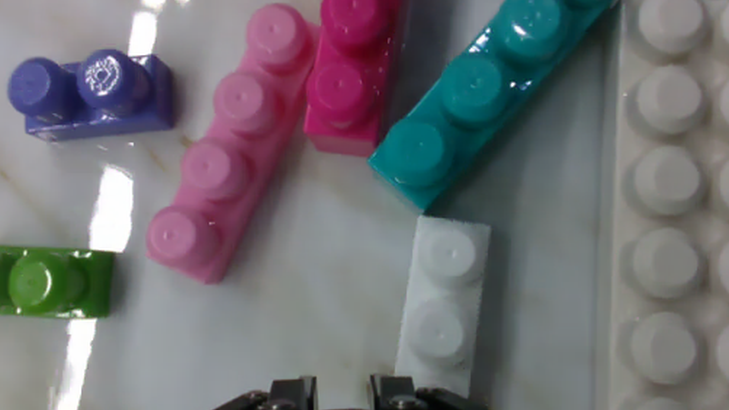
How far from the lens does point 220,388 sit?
29.9 cm

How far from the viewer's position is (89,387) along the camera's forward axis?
0.304 metres

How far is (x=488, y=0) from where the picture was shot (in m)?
0.310

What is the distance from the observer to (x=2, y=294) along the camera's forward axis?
0.281 metres

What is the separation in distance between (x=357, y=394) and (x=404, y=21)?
17.1 centimetres

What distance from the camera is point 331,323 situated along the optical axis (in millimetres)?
299

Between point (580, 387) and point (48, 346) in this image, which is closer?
point (580, 387)

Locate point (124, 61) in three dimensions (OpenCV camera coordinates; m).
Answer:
(-0.104, -0.062, 0.282)

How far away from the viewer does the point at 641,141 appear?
267 mm

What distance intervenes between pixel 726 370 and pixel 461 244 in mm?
107

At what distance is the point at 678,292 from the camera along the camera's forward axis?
25.0 centimetres

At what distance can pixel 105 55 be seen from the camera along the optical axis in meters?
0.282

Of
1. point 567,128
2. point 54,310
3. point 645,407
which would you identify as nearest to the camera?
point 645,407

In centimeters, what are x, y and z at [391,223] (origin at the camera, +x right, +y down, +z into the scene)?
(1.2, 0.8, 30.1)

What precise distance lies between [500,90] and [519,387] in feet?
0.428

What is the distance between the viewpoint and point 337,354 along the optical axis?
29.7 cm

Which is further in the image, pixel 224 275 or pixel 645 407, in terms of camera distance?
pixel 224 275

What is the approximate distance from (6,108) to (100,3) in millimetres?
70

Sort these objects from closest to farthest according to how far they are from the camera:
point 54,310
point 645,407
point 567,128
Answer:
point 645,407 < point 54,310 < point 567,128

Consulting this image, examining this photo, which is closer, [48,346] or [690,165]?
[690,165]

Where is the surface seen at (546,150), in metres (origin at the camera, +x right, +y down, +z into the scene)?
(0.082, -0.025, 0.299)

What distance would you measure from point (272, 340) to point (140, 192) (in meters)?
0.095

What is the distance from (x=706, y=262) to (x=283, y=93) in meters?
0.185
